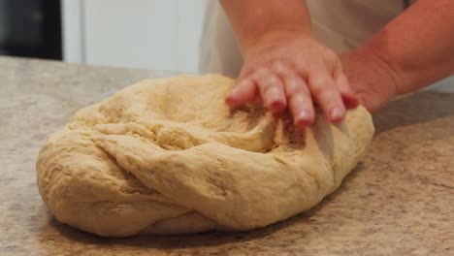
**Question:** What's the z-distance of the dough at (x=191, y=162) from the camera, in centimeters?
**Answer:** 100.6

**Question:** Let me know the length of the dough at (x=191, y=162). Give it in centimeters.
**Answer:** 33.0

